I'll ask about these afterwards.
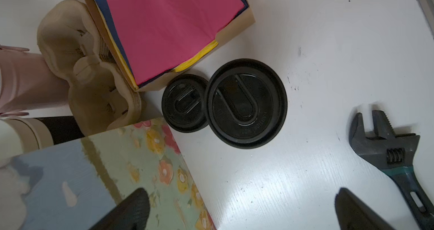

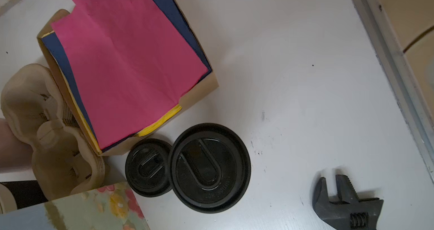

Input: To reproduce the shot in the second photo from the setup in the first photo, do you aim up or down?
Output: up
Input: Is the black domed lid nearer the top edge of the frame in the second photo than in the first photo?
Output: no
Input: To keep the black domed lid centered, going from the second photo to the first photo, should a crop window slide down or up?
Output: up
